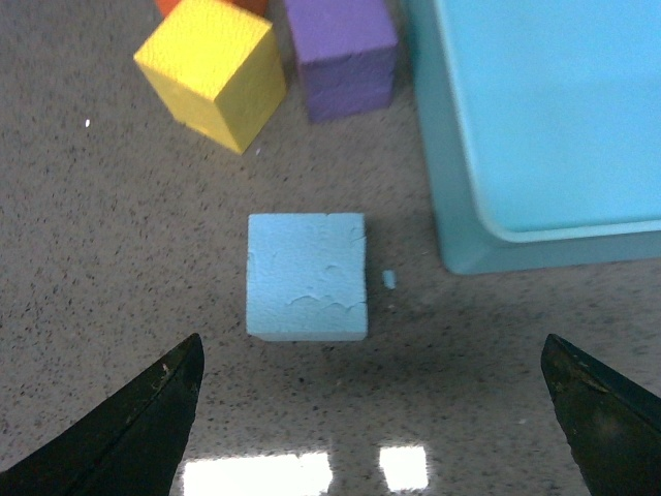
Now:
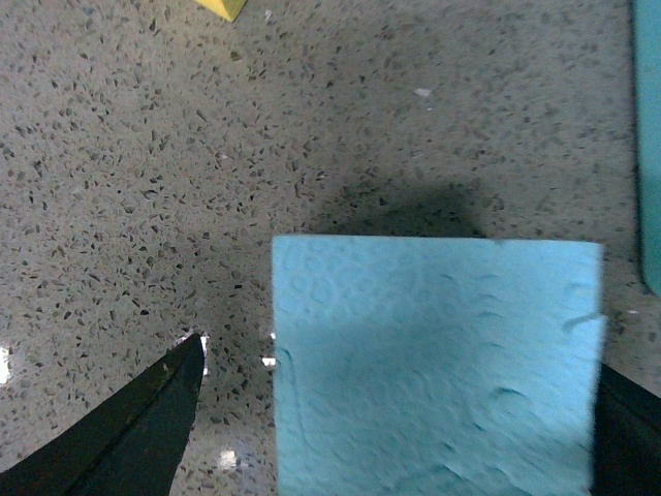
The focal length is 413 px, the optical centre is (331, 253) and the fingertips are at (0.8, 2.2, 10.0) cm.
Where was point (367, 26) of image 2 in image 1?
[303, 155]
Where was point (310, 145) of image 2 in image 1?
[275, 205]
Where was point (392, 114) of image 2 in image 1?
[315, 191]
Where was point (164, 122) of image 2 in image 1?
[207, 197]
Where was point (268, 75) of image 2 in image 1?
[257, 176]
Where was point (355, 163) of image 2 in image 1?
[298, 210]
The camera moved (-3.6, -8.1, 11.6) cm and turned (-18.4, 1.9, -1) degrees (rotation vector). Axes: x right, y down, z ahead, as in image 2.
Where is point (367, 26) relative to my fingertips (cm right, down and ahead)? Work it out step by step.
Same point in image 1: (303, 155)
Lens distortion: small
With the camera's turn undone = (303, 155) rotated by (18.4, -1.9, 1) degrees = (287, -4)
Parallax in x = 287 - 367 = -80 px
Pixels from centre = 287 - 331 = -44 px
Depth = (focal length · move right - pixels from centre · move ahead) / parallax = (413 · (-3.6) - (-44) · 11.6) / (-80) = (-1486.8 - (-510.4)) / (-80) = -976.4 / (-80) = 12.2 cm
Right of the camera = (x - centre x) · depth / focal length = (367 - 331) · 12.2 / 413 = 1.1 cm
Down from the camera = (y - centre y) · depth / focal length = (26 - 253) · 12.2 / 413 = -6.7 cm
From the fingertips = (right, down, depth) - fingertips = (1.1, -6.7, 12.2) - (0.8, 2.2, 10.0) = (0.3, -8.9, 2.2) cm
Would closing now pinch that exact spot? no
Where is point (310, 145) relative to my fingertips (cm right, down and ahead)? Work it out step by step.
Same point in image 1: (275, 205)
Lens distortion: small
With the camera's turn undone = (275, 205) rotated by (18.4, -1.9, 1) degrees = (257, 58)
Parallax in y = 58 - 145 = -87 px
Pixels from centre = 58 - 253 = -195 px
Depth = (focal length · move down - pixels from centre · move ahead) / parallax = (413 · (-8.1) - (-195) · 11.6) / (-87) = (-3345.3 - (-2262)) / (-87) = -1083.3 / (-87) = 12.5 cm
Right of the camera = (x - centre x) · depth / focal length = (310 - 331) · 12.5 / 413 = -0.6 cm
Down from the camera = (y - centre y) · depth / focal length = (145 - 253) · 12.5 / 413 = -3.3 cm
From the fingertips = (right, down, depth) - fingertips = (-0.6, -3.3, 12.5) - (0.8, 2.2, 10.0) = (-1.4, -5.5, 2.5) cm
Would closing now pinch that exact spot? no
